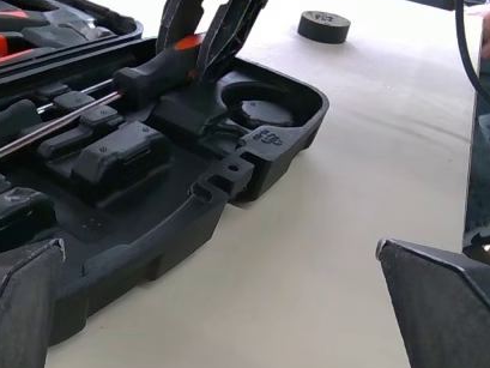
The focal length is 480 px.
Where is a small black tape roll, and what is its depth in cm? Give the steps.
Location: (325, 25)
Edge pixels: (300, 21), (348, 33)
Apparent span = sqrt((348 - 300)^2 + (33 - 21)^2) = 49 px
Real span: about 4.9 cm
Distance from the camera = focal length * real span / apparent span = 480 * 4.9 / 49 = 48.0 cm
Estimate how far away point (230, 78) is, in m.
0.303
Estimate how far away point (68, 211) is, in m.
0.216
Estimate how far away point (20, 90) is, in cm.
26.1
